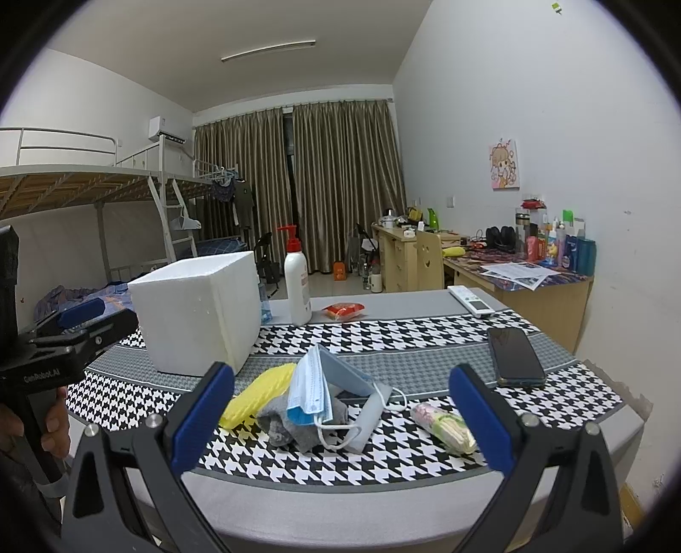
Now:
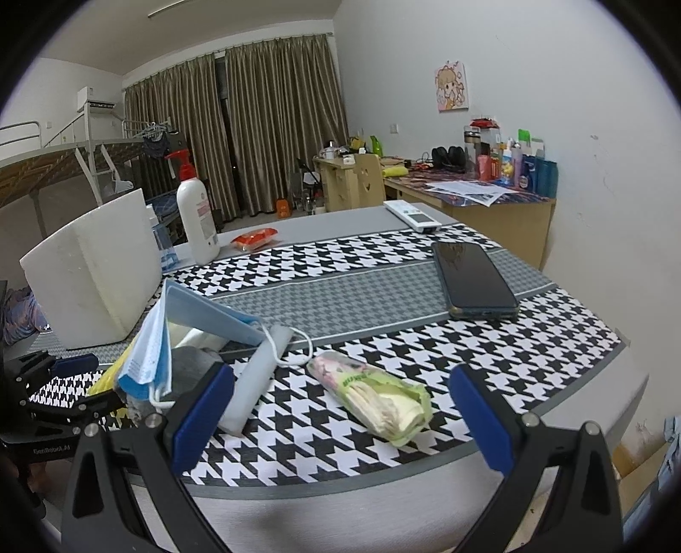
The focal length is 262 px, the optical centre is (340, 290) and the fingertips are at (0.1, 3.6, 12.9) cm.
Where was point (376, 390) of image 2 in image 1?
[457, 424]
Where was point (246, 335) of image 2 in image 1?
[361, 388]
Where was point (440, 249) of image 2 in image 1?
[493, 333]
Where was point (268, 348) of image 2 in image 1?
[378, 398]
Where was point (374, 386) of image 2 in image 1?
[456, 421]
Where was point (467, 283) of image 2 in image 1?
[511, 361]
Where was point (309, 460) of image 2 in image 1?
[409, 468]
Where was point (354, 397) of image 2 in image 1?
[446, 427]
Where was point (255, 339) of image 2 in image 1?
[366, 392]
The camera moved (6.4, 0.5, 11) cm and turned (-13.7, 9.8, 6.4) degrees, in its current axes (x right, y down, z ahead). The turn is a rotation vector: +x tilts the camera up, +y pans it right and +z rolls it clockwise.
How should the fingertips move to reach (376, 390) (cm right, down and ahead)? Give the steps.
Match in image 1: (457, 424)
Lens distortion: too large to triangulate
Depth ≈ 13.9 cm
Right of the camera ≈ 2.0 cm
Down from the camera ≈ 5.7 cm
Offset = (right, down, depth) - fingertips = (2.0, 5.7, 13.9) - (0.1, 3.6, 12.9) = (1.9, 2.1, 1.0) cm
Between the fingers? no
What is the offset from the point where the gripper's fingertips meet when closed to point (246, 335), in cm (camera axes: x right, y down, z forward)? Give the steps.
Match in image 1: (361, 388)
Lens distortion: too large to triangulate
Depth ≈ 22.0 cm
Right of the camera ≈ -8.4 cm
Down from the camera ≈ 4.1 cm
Offset = (right, down, depth) - fingertips = (-8.4, 4.1, 22.0) - (0.1, 3.6, 12.9) = (-8.5, 0.5, 9.1) cm
Between the fingers? no
